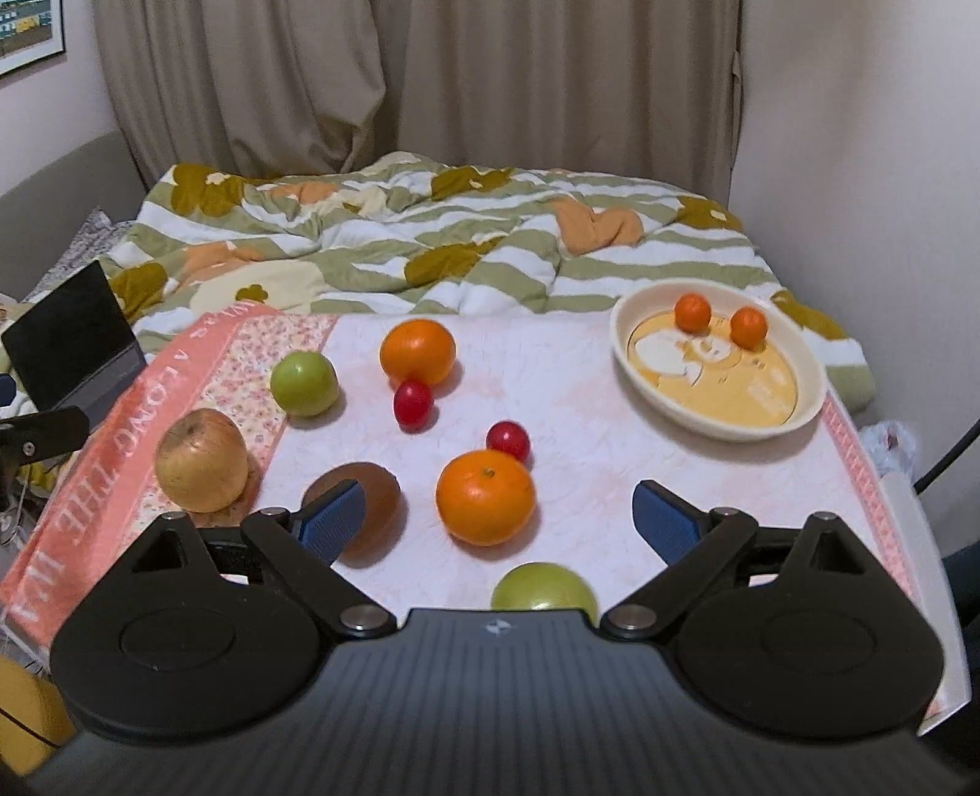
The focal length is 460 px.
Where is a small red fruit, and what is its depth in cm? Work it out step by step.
Pixel: (505, 438)
Edges: (489, 430), (530, 447)
Apparent size = √((530 − 489)² + (447 − 430)²) = 44 px
Physical size ≈ 2.9 cm
Distance = focal length × physical size / apparent size = 460 × 2.9 / 44 = 30.3 cm
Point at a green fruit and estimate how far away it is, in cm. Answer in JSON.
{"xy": [304, 385], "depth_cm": 31.5}
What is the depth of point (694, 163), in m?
1.33
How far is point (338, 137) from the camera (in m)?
1.25
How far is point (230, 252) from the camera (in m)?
0.87
